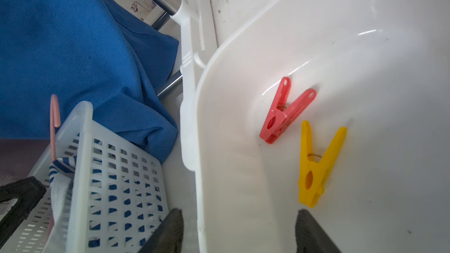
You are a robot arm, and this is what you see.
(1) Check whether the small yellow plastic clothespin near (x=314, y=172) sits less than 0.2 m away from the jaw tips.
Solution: Yes.
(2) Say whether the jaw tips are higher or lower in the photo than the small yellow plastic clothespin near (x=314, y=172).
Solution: Lower.
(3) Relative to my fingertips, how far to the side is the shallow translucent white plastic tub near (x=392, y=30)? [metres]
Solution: Right by 0.11 m.
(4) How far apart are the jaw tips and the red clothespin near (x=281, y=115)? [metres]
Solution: ~0.09 m.
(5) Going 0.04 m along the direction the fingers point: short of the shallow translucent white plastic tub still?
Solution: Yes.
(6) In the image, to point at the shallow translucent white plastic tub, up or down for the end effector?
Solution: Up.
